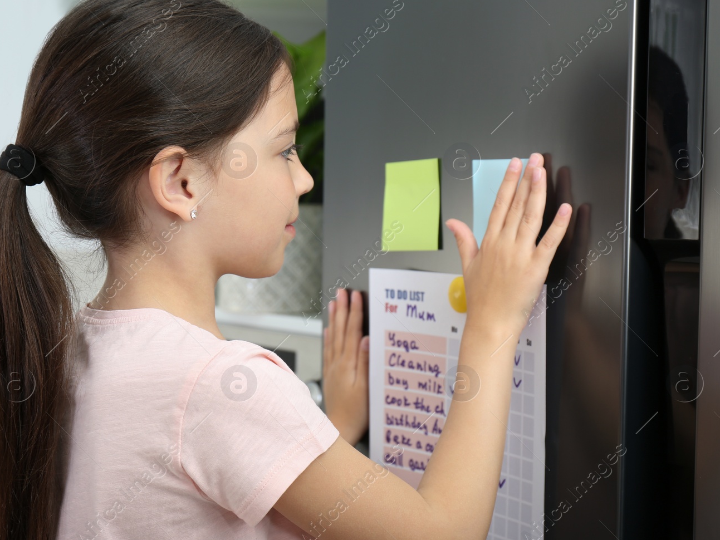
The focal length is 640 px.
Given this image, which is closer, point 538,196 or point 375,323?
point 538,196

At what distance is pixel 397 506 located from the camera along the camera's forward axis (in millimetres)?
538

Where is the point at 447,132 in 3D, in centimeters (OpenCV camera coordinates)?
(9, -15, 68)

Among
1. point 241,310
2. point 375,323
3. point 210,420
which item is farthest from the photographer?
point 241,310

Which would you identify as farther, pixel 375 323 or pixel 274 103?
pixel 375 323

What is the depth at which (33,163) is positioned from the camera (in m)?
0.62

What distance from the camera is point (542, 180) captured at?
1.90ft

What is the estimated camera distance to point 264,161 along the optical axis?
0.63m

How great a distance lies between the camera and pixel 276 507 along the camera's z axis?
54 centimetres

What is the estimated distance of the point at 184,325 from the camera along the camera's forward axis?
1.91 ft

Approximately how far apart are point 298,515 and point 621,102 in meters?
0.44

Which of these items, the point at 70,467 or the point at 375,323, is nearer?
the point at 70,467

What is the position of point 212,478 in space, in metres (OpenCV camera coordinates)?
(-0.12, 0.17, 0.53)

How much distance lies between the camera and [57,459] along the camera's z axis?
2.06 feet

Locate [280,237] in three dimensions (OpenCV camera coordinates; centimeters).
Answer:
(-8, -3, 68)

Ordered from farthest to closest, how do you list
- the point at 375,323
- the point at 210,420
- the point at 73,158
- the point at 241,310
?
the point at 241,310 > the point at 375,323 > the point at 73,158 > the point at 210,420

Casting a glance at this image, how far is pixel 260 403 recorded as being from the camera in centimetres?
52

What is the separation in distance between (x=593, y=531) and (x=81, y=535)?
47 centimetres

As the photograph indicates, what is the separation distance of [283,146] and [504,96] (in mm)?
223

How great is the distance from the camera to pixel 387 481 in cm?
54

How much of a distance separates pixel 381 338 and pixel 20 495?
42 centimetres

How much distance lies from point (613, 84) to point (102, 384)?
51cm

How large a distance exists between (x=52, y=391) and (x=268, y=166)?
0.99 feet
